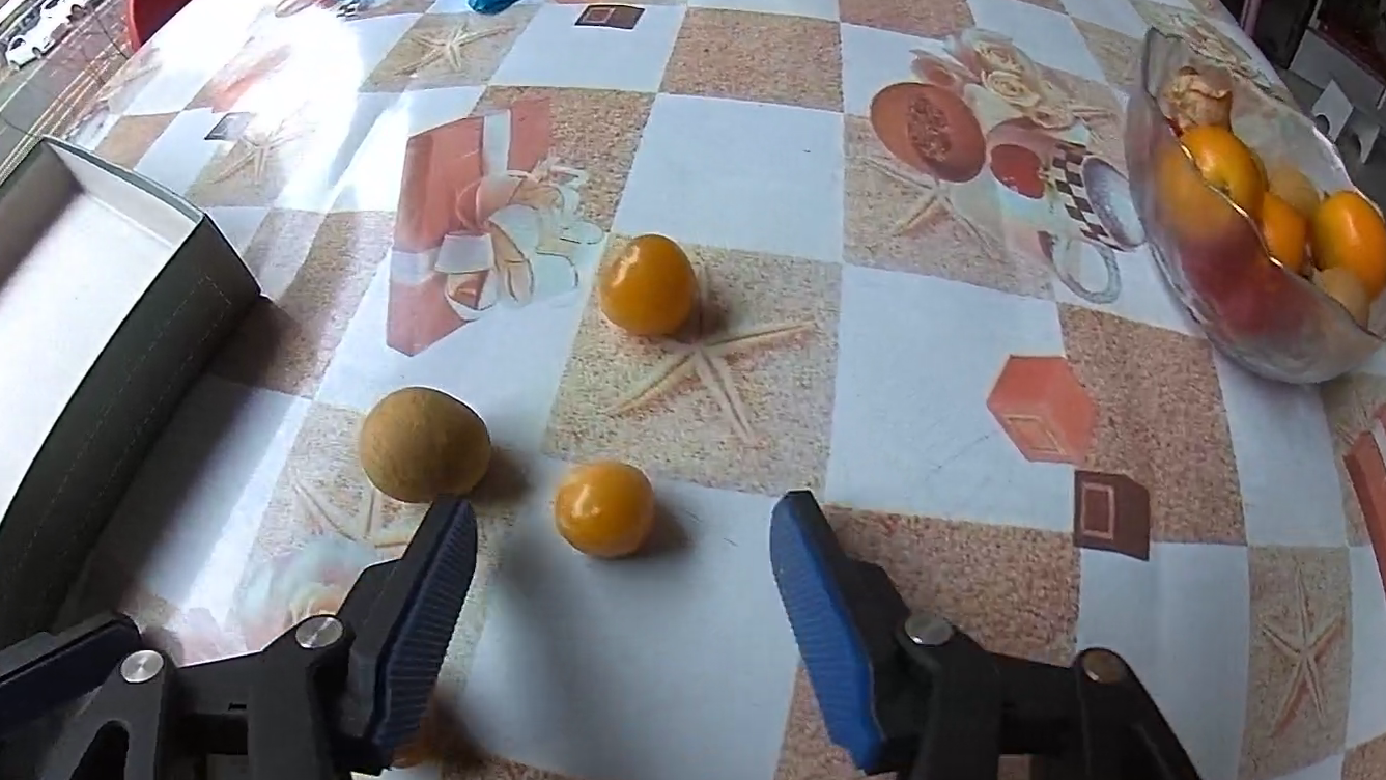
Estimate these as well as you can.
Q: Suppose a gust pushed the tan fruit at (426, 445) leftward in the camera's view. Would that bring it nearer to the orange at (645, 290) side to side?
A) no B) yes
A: A
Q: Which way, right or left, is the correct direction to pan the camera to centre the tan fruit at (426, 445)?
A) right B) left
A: B
